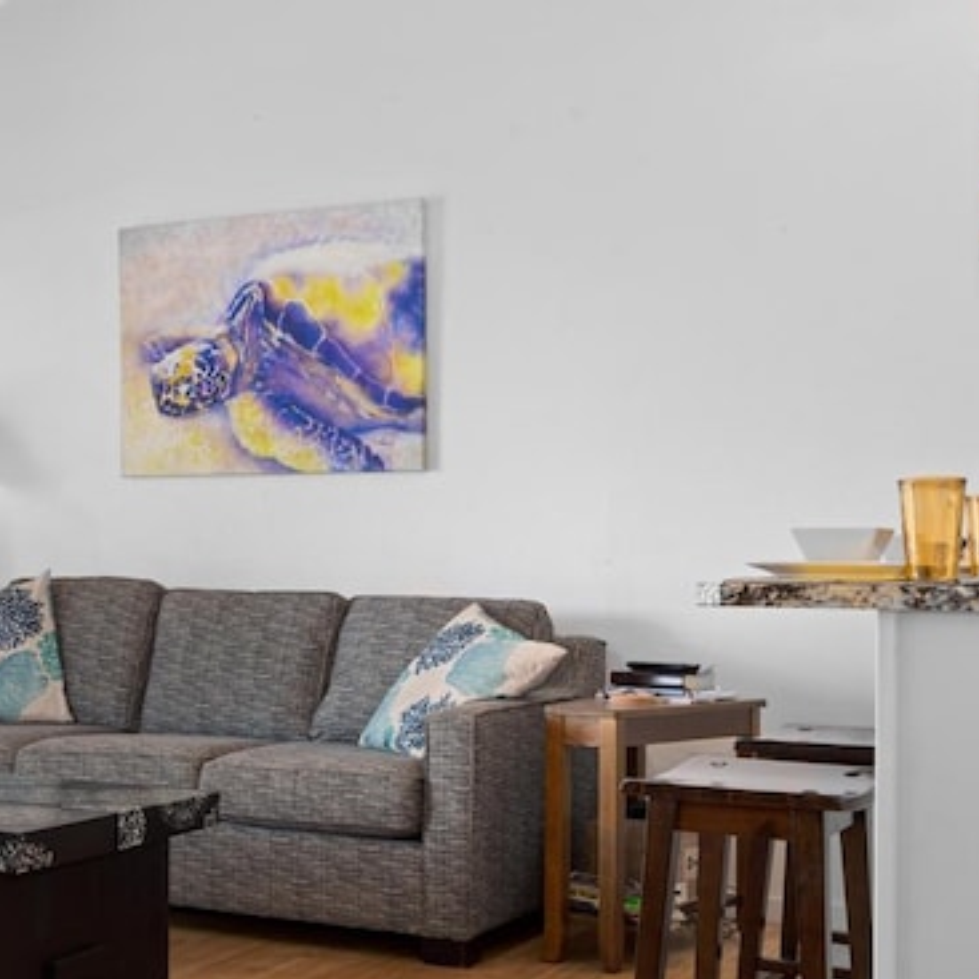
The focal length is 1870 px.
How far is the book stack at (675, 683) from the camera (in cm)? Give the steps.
Endpoints: (606, 689), (728, 696)
Physical size ~ 30.0 cm
Size in pixels = sqrt((728 - 606)**2 + (696 - 689)**2) = 122 px
Distance from the camera = focal length * physical size / size in pixels = 1870 * 30.0 / 122 = 459.8 cm
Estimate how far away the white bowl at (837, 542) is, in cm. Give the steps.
Endpoints: (793, 539), (893, 539)
Physical size ~ 13.1 cm
Size in pixels = 893 - 793 = 100 px
Distance from the camera = focal length * physical size / size in pixels = 1870 * 13.1 / 100 = 245.0 cm
